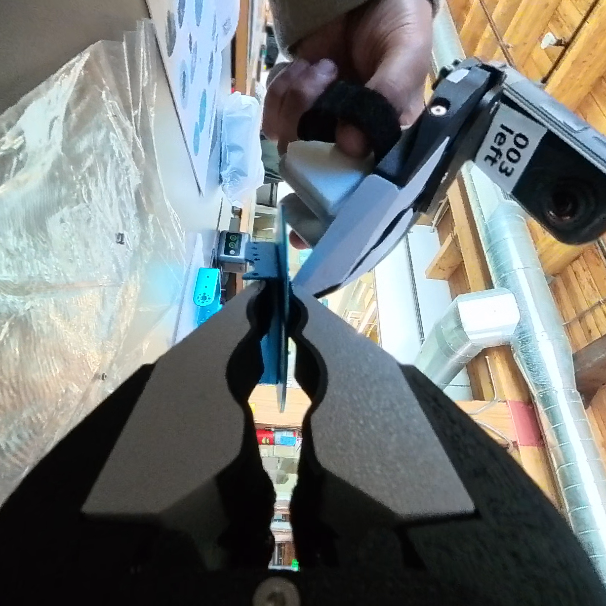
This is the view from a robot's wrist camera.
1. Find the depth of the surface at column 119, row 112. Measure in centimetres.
22.5
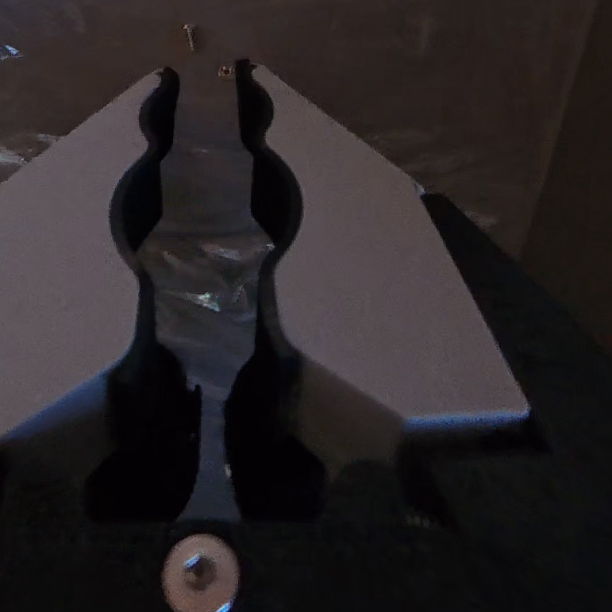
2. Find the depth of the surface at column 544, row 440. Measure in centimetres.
7.3
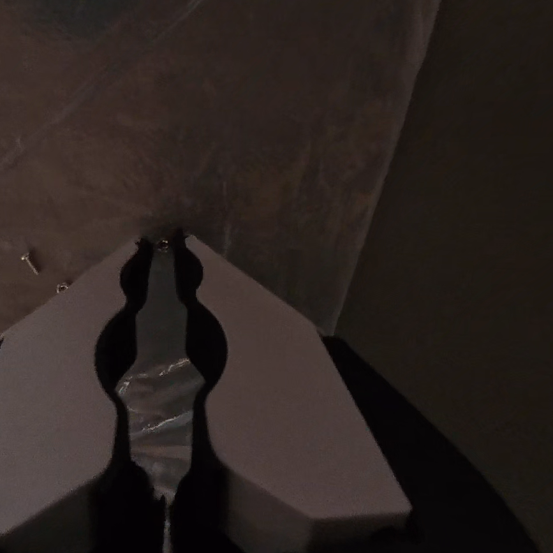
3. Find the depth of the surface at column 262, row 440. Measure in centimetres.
7.6
